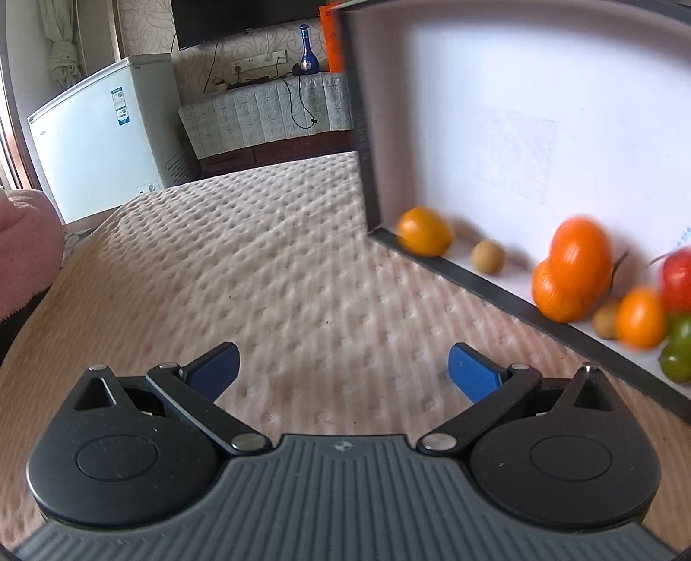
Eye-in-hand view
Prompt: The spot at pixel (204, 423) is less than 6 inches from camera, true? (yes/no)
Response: yes

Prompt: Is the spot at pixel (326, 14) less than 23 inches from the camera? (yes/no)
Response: no

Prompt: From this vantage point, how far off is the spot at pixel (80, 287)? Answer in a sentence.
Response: The image puts the spot at pixel (80, 287) at a depth of 9.5 inches.

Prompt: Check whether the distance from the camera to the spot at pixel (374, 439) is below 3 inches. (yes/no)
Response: yes

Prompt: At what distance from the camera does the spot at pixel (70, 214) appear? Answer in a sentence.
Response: The camera is separated from the spot at pixel (70, 214) by 54.9 inches.

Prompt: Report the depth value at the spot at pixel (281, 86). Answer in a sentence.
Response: In this image, the depth of the spot at pixel (281, 86) is roughly 54.6 inches.

